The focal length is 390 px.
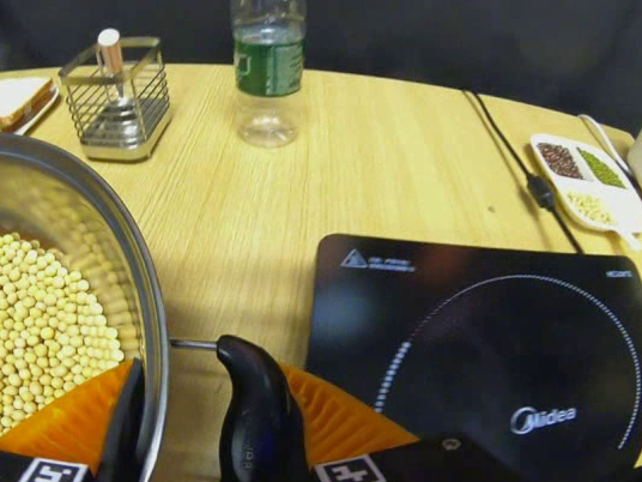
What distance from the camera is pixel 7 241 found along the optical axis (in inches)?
6.81

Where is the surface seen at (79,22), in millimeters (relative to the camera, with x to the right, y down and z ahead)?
(-366, -409, 434)

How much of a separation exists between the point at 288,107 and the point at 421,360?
0.25 meters

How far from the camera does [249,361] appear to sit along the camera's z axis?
12.5 centimetres

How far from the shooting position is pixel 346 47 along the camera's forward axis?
519mm

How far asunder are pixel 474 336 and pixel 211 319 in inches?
6.46

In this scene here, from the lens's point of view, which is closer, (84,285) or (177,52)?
(84,285)

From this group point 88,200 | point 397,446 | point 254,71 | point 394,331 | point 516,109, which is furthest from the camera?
point 516,109

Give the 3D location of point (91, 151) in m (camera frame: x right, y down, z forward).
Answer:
(-0.215, -0.096, 0.307)

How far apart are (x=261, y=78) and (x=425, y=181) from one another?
17.7 cm

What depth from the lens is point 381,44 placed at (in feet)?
1.70

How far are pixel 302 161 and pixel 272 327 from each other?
181mm

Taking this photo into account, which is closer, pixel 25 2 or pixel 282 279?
pixel 282 279

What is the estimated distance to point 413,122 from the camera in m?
0.40

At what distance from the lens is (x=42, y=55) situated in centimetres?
47.4

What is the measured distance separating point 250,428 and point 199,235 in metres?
0.21

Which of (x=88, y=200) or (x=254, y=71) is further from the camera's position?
(x=254, y=71)

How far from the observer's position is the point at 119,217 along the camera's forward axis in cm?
13.6

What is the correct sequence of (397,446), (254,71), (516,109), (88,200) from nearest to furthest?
(397,446) → (88,200) → (254,71) → (516,109)

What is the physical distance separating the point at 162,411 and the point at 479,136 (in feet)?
1.37

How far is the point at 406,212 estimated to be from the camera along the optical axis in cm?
31.4

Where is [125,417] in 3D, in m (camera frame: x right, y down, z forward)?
(-0.050, 0.060, 0.089)

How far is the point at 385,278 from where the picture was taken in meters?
0.23
